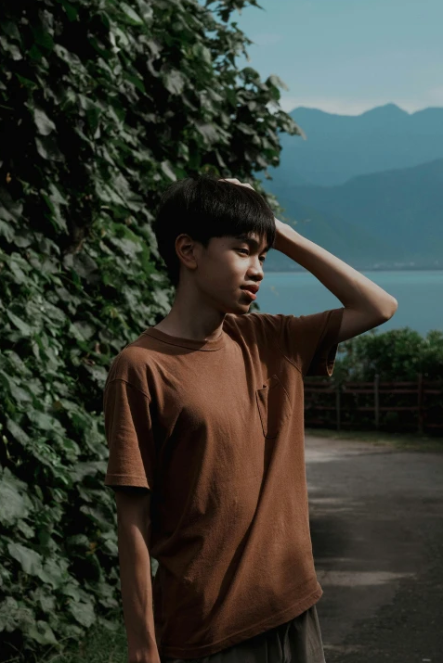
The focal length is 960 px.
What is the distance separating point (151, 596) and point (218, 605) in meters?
0.16

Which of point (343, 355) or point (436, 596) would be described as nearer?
point (436, 596)

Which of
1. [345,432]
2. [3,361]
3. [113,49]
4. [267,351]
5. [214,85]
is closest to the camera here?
[267,351]

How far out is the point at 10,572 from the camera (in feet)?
15.0

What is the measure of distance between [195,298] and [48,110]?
9.22 ft

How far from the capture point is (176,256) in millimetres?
2430

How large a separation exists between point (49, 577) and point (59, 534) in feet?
1.01

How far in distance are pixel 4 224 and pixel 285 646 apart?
9.41ft

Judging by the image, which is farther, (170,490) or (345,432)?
(345,432)

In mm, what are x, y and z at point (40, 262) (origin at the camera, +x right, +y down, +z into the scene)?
(-935, -355, 4948)

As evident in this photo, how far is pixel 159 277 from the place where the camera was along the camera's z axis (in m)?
6.20

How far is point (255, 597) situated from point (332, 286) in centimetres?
83

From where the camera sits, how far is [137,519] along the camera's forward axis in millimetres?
2209

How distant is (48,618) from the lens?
15.8 feet

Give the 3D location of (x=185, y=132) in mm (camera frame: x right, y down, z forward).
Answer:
(-253, -1396, 6688)

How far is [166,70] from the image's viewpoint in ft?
20.9

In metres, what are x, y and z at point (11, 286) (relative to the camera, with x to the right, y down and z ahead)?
(-1.00, -0.22, 4.56)

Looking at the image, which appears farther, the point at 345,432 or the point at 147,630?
the point at 345,432

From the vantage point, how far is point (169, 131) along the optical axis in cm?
655

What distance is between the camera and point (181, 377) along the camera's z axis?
7.43ft

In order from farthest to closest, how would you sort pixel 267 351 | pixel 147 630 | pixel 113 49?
1. pixel 113 49
2. pixel 267 351
3. pixel 147 630

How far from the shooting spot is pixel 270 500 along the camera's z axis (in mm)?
2319

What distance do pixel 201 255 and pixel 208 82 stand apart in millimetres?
4627
